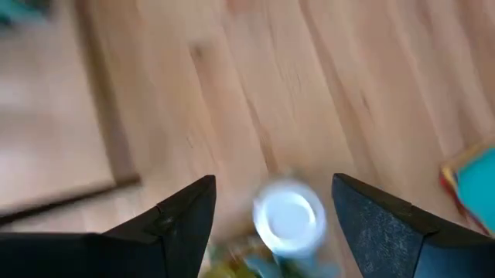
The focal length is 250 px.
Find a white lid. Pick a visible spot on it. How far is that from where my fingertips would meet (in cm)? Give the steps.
Where the fingertips would meet: pixel (272, 185), depth ≈ 11.0 cm
White lid: pixel (289, 211), depth ≈ 15.9 cm
Ahead = object depth − fingertip depth = 15.9 − 11.0 = 4.9 cm
Right of the fingertips ≈ 1.6 cm
Down from the fingertips ≈ 2.5 cm
Total distance = √(ahead² + right² + down²) = √(4.9² + 1.6² + 2.5²) = 5.7 cm
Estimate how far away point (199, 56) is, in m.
0.285
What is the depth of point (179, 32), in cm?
28.9
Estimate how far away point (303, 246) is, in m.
0.156
